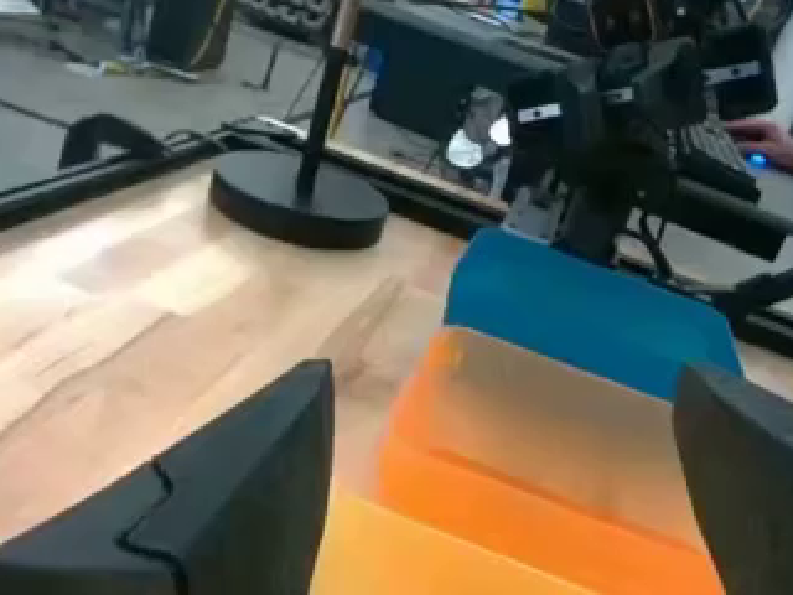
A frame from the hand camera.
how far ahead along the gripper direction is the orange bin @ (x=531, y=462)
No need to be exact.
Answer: 0.22 m
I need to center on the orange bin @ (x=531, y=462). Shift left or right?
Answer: right
